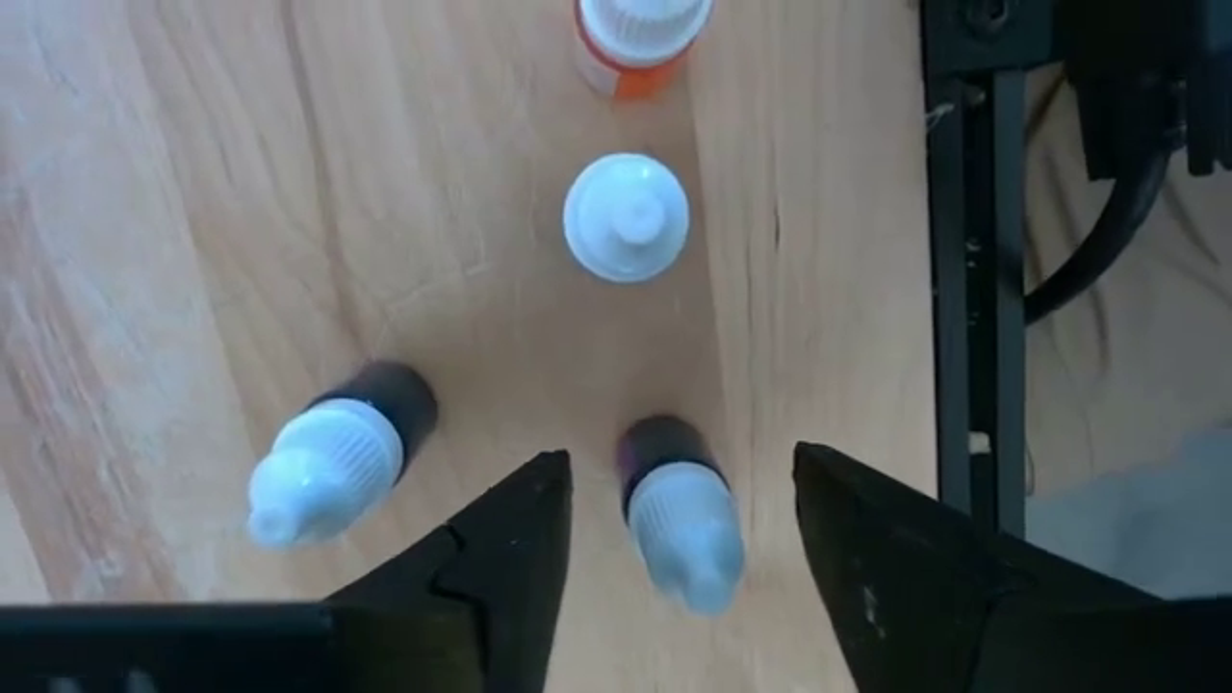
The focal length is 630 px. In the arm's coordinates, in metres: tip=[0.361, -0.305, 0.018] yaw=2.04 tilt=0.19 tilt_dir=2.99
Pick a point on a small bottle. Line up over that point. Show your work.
Small bottle: pixel (332, 468)
Spot straight below the gripper: (678, 462)
Offset right in the picture ~ -0.051 m
Offset up in the picture ~ 0.010 m
Picture right, in the arm's axes = (cos(yaw), sin(yaw)) = (cos(2.04), sin(2.04)) = (-0.452, 0.892)
Picture up, in the arm's axes = (-sin(yaw), cos(yaw)) = (-0.892, -0.452)
Move = offset right * picture right + offset up * picture up = -0.051 * (-0.452, 0.892) + 0.010 * (-0.892, -0.452) = (0.014, -0.050) m
Target = tip + move = (0.361, -0.305) + (0.014, -0.050) = (0.375, -0.355) m
Length of the move = sqrt(0.014**2 + (-0.050)**2) = 0.052 m
Lined up already (within 0.02 m)? 0.052 >= 0.02, so no
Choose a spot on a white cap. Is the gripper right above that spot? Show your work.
White cap: pixel (626, 203)
Spot straight below the gripper: (678, 462)
Offset right in the picture ~ -0.013 m
Offset up in the picture ~ 0.043 m
Picture right, in the arm's axes = (cos(yaw), sin(yaw)) = (cos(2.04), sin(2.04)) = (-0.452, 0.892)
Picture up, in the arm's axes = (-sin(yaw), cos(yaw)) = (-0.892, -0.452)
Move = offset right * picture right + offset up * picture up = -0.013 * (-0.452, 0.892) + 0.043 * (-0.892, -0.452) = (-0.032, -0.031) m
Target = tip + move = (0.361, -0.305) + (-0.032, -0.031) = (0.329, -0.336) m
Length of the move = sqrt((-0.032)**2 + (-0.031)**2) = 0.045 m
Lined up (within 0.02 m)? 0.045 >= 0.02, so no
